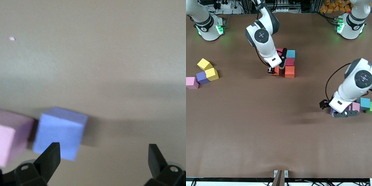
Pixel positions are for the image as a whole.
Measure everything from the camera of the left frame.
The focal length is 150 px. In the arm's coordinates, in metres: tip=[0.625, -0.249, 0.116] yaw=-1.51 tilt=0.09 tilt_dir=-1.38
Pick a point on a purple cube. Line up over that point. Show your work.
Purple cube: pixel (58, 131)
Spot straight below the gripper: (102, 122)
Offset right in the image: about -0.066 m
Offset up in the image: about 0.005 m, after correcting for the viewing angle (in raw pixels, the point is below the landing spot)
Image right, in the arm's axes = (cos(yaw), sin(yaw)) = (cos(-1.51), sin(-1.51)) = (0.061, -0.998)
Image up, in the arm's axes = (-sin(yaw), cos(yaw)) = (0.998, 0.061)
Move = offset right * image right + offset up * image up = -0.066 * (0.061, -0.998) + 0.005 * (0.998, 0.061) = (0.001, 0.066) m
New position = tip + move = (0.625, -0.249) + (0.001, 0.066) = (0.626, -0.183) m
Distance to move = sqrt(0.001^2 + 0.066^2) = 0.066 m
Lined up before the move (within 0.02 m)? 0.066 >= 0.02, so no
